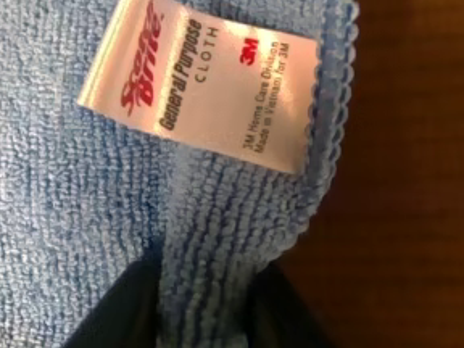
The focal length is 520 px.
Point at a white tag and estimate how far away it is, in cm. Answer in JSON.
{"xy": [198, 65], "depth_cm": 8.9}
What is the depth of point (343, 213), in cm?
9.3
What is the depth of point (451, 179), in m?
0.089
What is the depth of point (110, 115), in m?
0.092
